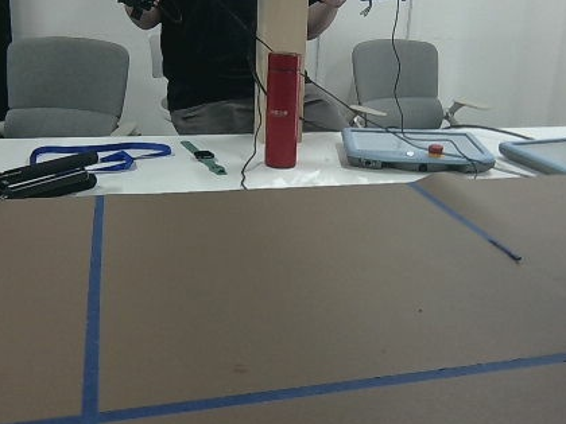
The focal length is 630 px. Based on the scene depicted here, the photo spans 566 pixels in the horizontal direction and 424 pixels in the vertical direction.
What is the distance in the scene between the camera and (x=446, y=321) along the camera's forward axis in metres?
0.512

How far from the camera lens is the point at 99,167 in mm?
1187

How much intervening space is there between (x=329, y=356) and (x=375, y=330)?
2.05 inches

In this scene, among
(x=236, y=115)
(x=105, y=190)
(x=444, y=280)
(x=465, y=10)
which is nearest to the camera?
(x=444, y=280)

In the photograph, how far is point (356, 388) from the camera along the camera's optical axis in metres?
0.425

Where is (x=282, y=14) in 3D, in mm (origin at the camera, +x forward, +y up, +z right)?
(1319, 424, -1)

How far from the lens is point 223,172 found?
1184mm

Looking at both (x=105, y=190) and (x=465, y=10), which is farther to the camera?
(x=465, y=10)

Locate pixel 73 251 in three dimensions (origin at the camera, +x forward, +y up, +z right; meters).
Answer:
(0.602, -0.037, -0.201)

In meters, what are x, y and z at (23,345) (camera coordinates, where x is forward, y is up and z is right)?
(0.454, -0.096, -0.187)

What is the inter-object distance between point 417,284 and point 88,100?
1.821 metres

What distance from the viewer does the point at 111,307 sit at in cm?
50.7

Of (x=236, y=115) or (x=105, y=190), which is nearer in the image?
(x=105, y=190)

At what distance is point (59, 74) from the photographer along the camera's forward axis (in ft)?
6.982

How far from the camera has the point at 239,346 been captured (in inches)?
18.29

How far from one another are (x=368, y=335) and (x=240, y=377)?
11.0 cm

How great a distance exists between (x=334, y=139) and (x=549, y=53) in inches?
81.41

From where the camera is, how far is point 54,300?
514mm

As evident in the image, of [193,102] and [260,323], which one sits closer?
[260,323]

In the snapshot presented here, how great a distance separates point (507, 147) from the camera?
4.429ft

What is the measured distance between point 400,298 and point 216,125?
46.94 inches

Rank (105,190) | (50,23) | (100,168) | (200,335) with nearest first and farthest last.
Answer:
(200,335)
(105,190)
(100,168)
(50,23)

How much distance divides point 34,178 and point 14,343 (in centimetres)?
56.0
